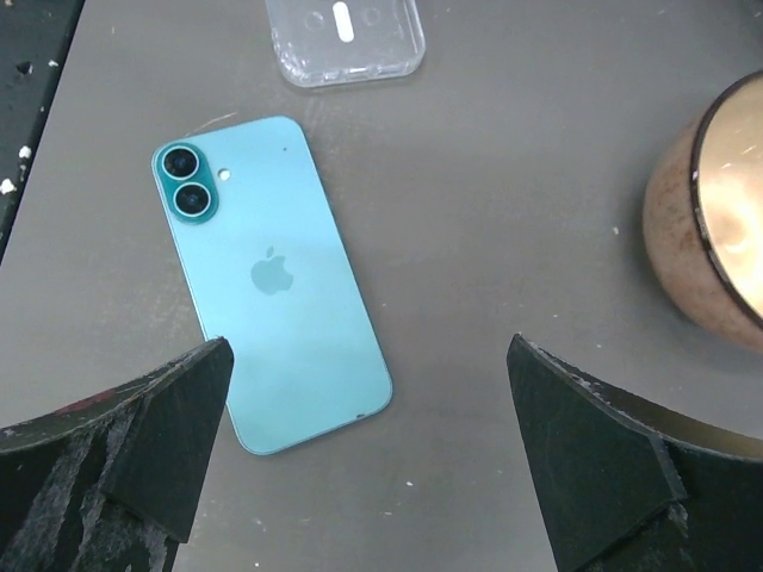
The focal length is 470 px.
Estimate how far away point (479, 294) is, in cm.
23.0
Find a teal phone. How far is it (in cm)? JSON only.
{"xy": [258, 243], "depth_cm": 21.1}
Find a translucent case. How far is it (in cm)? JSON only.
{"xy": [329, 42], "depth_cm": 23.8}
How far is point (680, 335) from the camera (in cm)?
24.6
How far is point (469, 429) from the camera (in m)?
0.219
